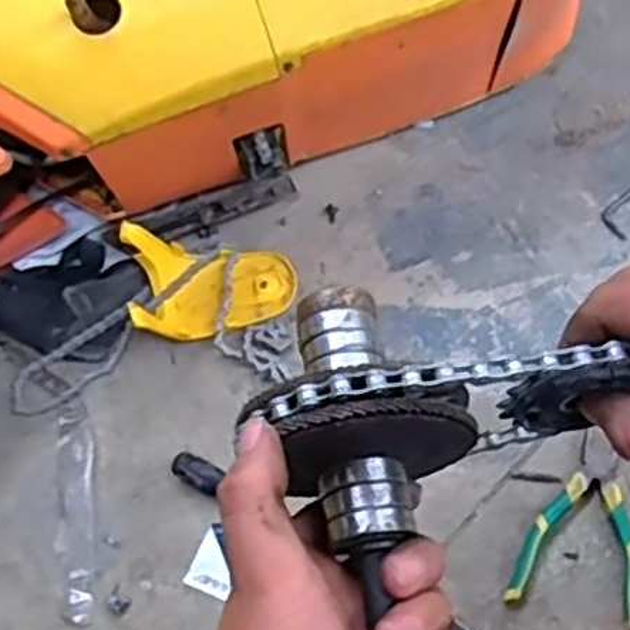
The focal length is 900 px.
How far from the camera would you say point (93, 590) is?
83.9 centimetres

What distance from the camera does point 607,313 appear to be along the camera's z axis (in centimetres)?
32.1

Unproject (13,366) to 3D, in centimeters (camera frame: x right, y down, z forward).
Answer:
(-30.7, 5.5, 95.1)

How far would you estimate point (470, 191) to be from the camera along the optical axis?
965 millimetres

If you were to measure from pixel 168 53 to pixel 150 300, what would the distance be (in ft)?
0.898

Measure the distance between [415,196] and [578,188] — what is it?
6.89 inches

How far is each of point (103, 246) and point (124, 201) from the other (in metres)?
0.080

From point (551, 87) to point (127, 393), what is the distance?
0.570m

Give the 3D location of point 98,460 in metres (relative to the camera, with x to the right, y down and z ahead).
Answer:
(-0.209, 0.143, 0.889)

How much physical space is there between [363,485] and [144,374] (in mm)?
617

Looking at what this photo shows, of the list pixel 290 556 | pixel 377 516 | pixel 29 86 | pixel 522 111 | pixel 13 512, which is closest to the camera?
pixel 290 556

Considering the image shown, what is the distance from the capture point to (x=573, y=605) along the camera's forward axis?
770 mm

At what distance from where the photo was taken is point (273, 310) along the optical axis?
3.075 ft

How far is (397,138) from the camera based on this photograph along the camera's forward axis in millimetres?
1011

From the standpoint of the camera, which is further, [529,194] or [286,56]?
[529,194]

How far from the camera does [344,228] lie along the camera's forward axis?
97.3 centimetres

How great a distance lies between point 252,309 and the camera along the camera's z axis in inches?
36.84

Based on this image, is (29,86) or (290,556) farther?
(29,86)

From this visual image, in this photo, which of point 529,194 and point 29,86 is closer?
point 29,86

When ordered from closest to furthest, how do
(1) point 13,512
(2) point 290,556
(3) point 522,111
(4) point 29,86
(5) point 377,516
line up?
(2) point 290,556 → (5) point 377,516 → (4) point 29,86 → (1) point 13,512 → (3) point 522,111

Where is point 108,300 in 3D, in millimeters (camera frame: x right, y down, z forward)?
(-208, -12, 943)

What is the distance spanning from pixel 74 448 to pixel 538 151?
1.893 feet

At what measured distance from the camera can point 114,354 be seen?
938mm
